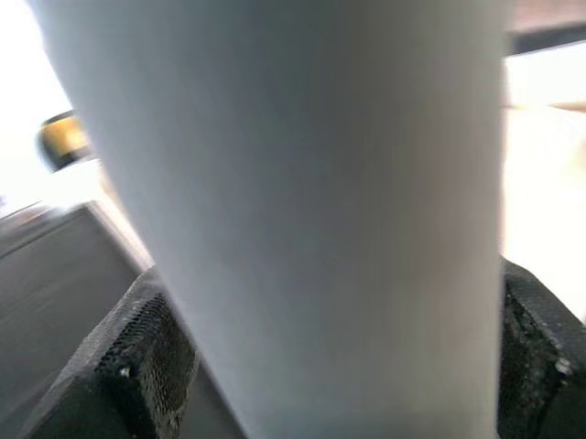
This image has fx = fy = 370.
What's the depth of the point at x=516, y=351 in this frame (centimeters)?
6.4 centimeters.
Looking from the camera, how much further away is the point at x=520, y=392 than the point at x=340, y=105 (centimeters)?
2.4 centimeters.
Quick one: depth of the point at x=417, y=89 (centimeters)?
4.0 centimeters.
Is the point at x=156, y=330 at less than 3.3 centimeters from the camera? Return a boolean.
False
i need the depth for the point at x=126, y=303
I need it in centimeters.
6.8 centimeters.
